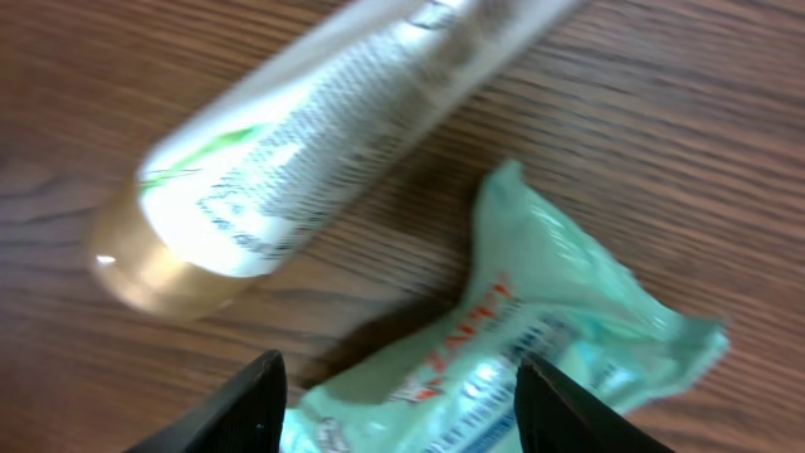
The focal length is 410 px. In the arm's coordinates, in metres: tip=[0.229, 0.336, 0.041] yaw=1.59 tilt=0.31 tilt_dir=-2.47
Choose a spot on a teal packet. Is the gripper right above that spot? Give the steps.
Teal packet: pixel (555, 302)
Going straight down, the gripper lands at: (426, 298)
Error right in the image ~ 0.037 m
Error up in the image ~ 0.012 m
Image right, in the arm's axes = (cos(yaw), sin(yaw)) = (cos(1.59), sin(1.59)) = (-0.019, 1.000)
Image up, in the arm's axes = (-sin(yaw), cos(yaw)) = (-1.000, -0.019)
Move = error right * image right + error up * image up = 0.037 * (-0.019, 1.000) + 0.012 * (-1.000, -0.019) = (-0.013, 0.037) m
New position = tip + move = (0.229, 0.336) + (-0.013, 0.037) = (0.216, 0.373) m
Length of the move = sqrt((-0.013)**2 + 0.037**2) = 0.039 m
Lined up (within 0.02 m)? 0.039 >= 0.02, so no
